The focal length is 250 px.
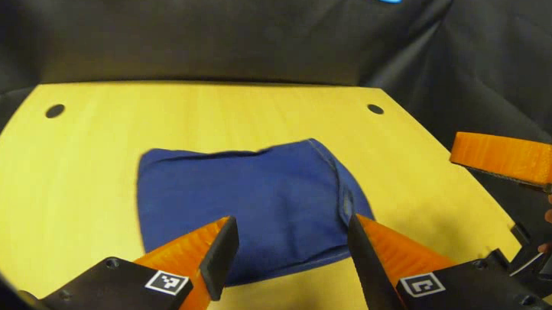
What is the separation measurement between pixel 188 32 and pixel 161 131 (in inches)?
9.20

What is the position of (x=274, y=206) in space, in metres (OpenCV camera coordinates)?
(-0.003, 0.072, 0.294)

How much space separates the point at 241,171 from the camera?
33.6cm

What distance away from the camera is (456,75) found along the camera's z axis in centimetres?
62.9

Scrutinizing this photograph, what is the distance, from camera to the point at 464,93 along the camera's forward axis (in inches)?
24.60

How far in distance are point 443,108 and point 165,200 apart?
0.894 meters

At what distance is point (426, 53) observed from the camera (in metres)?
0.652

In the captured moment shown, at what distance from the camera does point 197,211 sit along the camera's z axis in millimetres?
274

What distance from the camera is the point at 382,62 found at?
0.641m

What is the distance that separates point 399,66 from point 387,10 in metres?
0.248

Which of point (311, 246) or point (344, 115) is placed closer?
point (311, 246)

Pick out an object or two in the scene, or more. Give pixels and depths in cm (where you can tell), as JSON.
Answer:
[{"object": "jeans", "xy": [253, 201], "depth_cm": 29.6}, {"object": "table", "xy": [61, 186]}]

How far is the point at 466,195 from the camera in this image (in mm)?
457

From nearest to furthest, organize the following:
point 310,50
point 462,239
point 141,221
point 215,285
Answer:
point 215,285, point 141,221, point 462,239, point 310,50

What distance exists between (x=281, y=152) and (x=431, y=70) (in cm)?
70.8

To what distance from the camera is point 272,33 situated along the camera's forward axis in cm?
47.6

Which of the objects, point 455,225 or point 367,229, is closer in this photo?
point 367,229

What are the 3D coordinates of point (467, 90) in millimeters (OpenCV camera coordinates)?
(646, -226, 612)
